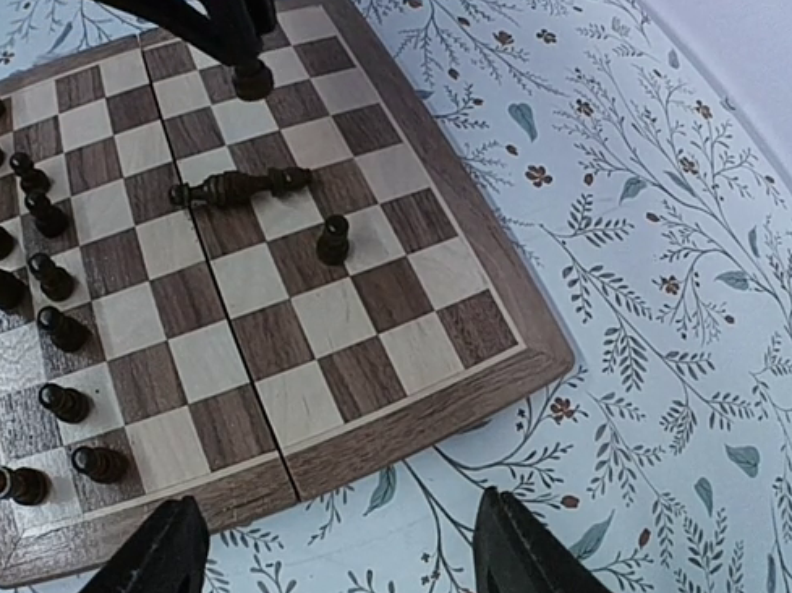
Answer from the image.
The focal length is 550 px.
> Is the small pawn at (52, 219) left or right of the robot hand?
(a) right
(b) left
(b)
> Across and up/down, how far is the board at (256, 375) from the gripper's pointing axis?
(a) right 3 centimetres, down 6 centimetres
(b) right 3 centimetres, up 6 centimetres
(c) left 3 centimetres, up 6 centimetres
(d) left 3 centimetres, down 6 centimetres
(d)
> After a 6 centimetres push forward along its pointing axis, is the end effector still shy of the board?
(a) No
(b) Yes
(b)
